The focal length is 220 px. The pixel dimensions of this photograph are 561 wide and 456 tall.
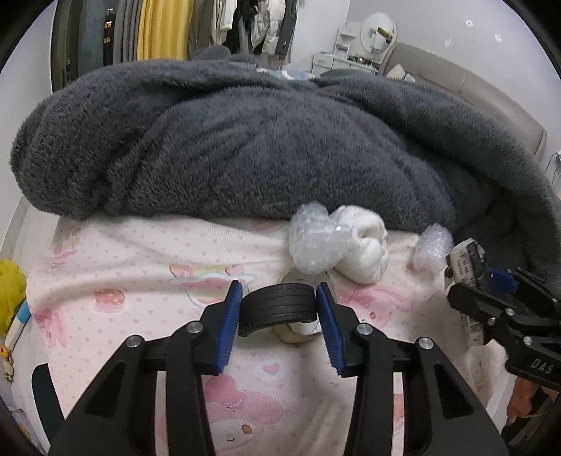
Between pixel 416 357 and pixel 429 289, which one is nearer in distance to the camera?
pixel 416 357

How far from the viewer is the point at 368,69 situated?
134.8 cm

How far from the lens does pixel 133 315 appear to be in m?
0.11

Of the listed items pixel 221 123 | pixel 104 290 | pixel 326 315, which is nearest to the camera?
pixel 326 315

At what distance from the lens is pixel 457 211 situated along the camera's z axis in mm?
207

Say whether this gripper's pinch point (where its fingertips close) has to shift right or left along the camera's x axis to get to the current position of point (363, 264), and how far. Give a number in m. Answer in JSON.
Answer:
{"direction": "right", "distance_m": 0.059}

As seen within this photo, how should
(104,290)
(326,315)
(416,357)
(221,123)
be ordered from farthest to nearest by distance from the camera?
(221,123)
(104,290)
(326,315)
(416,357)

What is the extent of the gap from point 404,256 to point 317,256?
0.12m

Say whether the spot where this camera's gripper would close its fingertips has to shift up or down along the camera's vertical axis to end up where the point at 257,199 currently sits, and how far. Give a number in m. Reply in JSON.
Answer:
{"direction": "up", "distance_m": 0.062}

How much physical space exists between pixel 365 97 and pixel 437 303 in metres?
0.28

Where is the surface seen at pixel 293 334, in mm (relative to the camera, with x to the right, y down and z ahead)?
(9, 59, 116)

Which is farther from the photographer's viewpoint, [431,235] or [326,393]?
[431,235]

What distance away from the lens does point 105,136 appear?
0.11m

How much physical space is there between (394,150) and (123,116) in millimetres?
267

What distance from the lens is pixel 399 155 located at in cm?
20.6

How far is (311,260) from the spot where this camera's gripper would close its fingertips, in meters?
0.03

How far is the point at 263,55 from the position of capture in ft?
4.93

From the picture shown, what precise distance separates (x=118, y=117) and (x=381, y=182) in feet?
0.75

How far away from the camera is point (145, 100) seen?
0.416 ft

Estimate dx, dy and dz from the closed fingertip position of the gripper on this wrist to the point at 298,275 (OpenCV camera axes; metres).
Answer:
(0.013, -0.007, 0.010)

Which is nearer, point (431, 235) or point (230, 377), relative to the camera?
point (230, 377)

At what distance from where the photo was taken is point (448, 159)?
0.692ft

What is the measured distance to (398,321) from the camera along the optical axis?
0.14 m

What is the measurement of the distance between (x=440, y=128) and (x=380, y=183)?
0.466 feet

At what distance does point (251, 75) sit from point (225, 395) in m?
0.32

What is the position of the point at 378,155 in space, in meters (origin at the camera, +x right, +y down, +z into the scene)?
(0.097, -0.075, 0.185)

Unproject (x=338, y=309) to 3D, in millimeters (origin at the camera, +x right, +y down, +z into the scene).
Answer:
(27, 35, 92)
